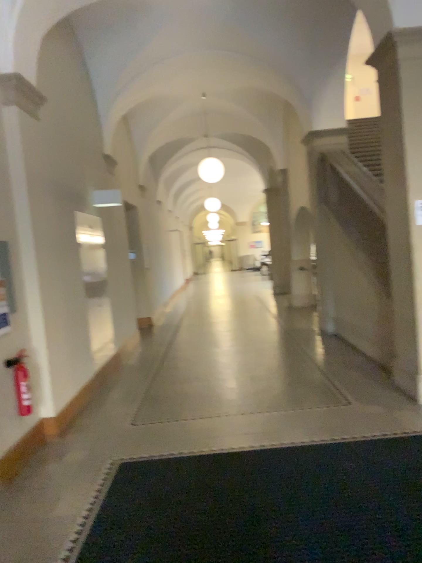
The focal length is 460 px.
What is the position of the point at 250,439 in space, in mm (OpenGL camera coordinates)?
(327, -1328, -3746)

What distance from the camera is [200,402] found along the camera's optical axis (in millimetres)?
4727

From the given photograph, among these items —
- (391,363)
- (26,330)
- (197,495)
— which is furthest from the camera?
(391,363)

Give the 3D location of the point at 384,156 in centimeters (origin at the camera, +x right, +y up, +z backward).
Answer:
(169, 115, -448)

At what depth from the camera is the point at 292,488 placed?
296cm

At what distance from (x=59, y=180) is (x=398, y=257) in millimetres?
3518

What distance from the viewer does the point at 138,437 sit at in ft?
13.2

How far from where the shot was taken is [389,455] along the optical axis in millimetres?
3254

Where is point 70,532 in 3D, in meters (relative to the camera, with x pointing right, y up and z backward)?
(-0.81, -1.49, -2.70)

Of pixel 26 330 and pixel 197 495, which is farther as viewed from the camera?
pixel 26 330

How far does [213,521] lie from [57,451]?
182 centimetres

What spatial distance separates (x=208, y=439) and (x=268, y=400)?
98cm

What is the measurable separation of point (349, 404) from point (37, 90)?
4189mm

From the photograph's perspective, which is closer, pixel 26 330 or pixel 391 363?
pixel 26 330

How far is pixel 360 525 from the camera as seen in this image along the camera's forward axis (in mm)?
2518

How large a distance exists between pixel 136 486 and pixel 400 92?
3.88 m

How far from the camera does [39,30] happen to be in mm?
4438

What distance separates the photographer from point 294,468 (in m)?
3.21

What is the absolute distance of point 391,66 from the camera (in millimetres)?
4172

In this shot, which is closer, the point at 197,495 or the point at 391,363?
the point at 197,495

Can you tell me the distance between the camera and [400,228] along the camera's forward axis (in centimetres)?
436

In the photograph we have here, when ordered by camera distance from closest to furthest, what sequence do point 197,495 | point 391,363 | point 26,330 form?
1. point 197,495
2. point 26,330
3. point 391,363

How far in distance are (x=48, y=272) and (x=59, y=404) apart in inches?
50.0
